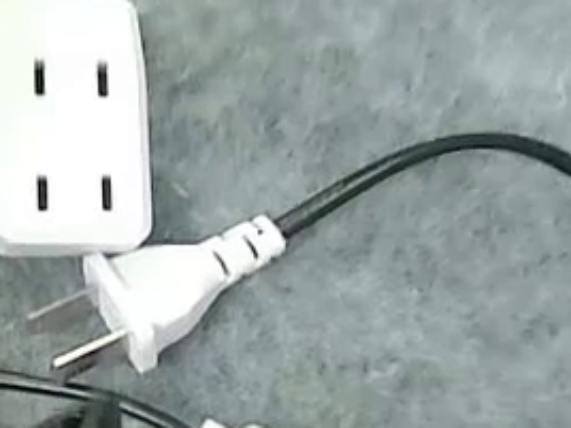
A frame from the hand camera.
Q: Tell me how far into the scene the spot at pixel (13, 375) sits, measured from the camera.
1) 3.4 inches
2) 7.3 inches
A: 2)
Q: How far does the spot at pixel (263, 214) lie from the point of view of this shot?
1) 22.2 inches
2) 13.3 inches
3) 4.8 inches
4) 8.0 inches
A: 4)
Q: How long would a straight line from the spot at pixel (420, 196) to the spot at pixel (13, 375) be?
1) 3.7 inches
2) 1.9 inches
A: 1)
